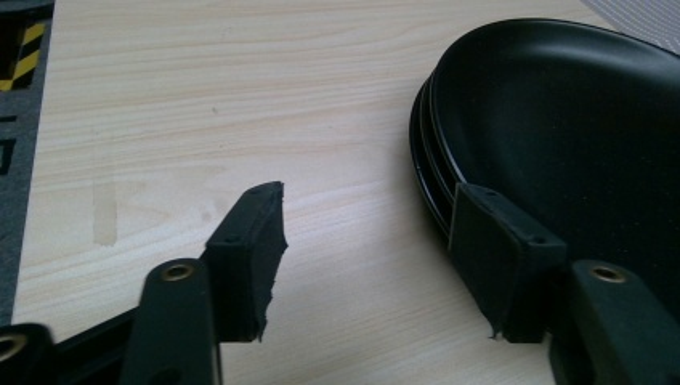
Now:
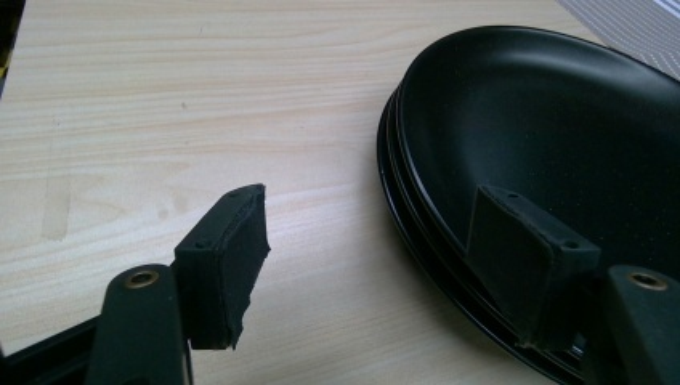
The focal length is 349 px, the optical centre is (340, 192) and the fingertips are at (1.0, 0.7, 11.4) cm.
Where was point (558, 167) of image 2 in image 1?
[586, 157]
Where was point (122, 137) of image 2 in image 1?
[159, 143]
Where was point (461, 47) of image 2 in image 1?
[483, 41]
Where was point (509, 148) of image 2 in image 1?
[537, 139]
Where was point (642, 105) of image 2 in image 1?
[665, 91]
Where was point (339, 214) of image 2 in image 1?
[375, 210]
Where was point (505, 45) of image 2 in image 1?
[527, 38]
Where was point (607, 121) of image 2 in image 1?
[630, 109]
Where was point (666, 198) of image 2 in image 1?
out of view
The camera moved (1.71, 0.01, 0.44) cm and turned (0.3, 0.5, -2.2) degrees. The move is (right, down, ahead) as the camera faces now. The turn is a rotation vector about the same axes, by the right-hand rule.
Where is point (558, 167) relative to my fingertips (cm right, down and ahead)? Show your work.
In image 1: (586, 157)
Lens distortion: small
Without the rotation = (586, 157) rotated by (-0.3, -0.5, 2.2) degrees = (582, 168)
Disparity in x = 582 − 558 = 24 px
Pixels from centre = 582 − 340 = 242 px
Depth = (focal length × move right − pixels from centre × move ahead) / disparity = (349 × 1.71 − 242 × 0.44) / 24 = (596.79 − 106.48) / 24 = 490.31 / 24 = 20.4 cm
Right of the camera ≈ 12.9 cm
Down from the camera ≈ -1.5 cm
Offset = (right, down, depth) − fingertips = (12.9, -1.5, 20.4) − (1.0, 0.7, 11.4) = (11.9, -2.2, 9.0) cm
Would the fingertips close on that exact spot? no
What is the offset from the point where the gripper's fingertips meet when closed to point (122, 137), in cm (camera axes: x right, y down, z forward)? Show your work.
In image 1: (159, 143)
Lens distortion: small
Without the rotation = (159, 143) rotated by (-0.3, -0.5, 2.2) degrees = (157, 138)
Disparity in x = 157 − 122 = 35 px
Pixels from centre = 157 − 340 = -183 px
Depth = (focal length × move right − pixels from centre × move ahead) / disparity = (349 × 1.71 − (-183) × 0.44) / 35 = (596.79 − (-80.52)) / 35 = 677.31 / 35 = 19.4 cm
Right of the camera = (x − centre x) × depth / focal length = (122 − 340) × 19.4 / 349 = -12.1 cm
Down from the camera = (y − centre y) × depth / focal length = (137 − 192) × 19.4 / 349 = -3.1 cm
Offset = (right, down, depth) − fingertips = (-12.1, -3.1, 19.4) − (1.0, 0.7, 11.4) = (-13.1, -3.8, 8.0) cm
Would the fingertips close on that exact spot? no
